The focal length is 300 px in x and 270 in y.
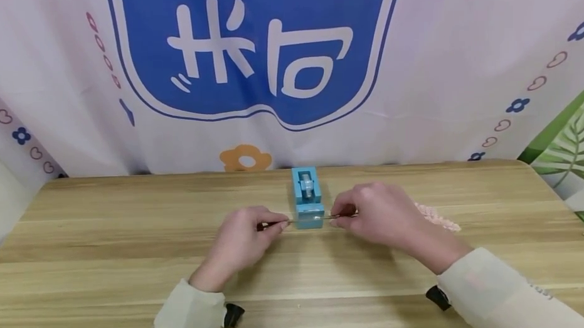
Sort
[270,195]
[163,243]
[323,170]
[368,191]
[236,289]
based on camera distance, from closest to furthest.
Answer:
[368,191]
[236,289]
[163,243]
[270,195]
[323,170]

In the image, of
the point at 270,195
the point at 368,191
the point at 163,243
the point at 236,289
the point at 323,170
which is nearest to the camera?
the point at 368,191

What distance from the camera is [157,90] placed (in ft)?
1.526

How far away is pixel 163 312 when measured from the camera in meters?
0.306

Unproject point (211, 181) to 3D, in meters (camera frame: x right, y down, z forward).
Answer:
(-0.163, 0.040, 0.600)

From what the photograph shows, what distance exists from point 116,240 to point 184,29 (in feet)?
1.250

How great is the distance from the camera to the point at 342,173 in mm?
628

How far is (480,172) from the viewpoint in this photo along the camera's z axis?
0.635 metres

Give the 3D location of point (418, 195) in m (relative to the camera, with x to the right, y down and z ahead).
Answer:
(0.243, 0.069, 0.594)

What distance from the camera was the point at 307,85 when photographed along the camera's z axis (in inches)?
18.46

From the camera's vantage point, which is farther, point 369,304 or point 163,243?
point 163,243

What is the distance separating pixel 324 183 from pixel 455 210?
0.795ft

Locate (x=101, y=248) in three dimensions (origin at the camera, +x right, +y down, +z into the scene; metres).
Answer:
(-0.316, 0.155, 0.471)

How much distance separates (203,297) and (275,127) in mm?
345

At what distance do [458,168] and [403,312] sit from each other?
370 mm

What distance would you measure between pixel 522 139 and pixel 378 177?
28.7cm

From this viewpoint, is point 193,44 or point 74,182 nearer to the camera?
point 193,44

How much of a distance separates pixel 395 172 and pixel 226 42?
42.2 centimetres

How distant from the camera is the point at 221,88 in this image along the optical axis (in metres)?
0.475

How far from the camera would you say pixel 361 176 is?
24.65 inches

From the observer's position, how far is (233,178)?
1.992ft

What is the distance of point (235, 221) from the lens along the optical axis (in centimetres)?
38.2

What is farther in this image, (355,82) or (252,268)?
(355,82)
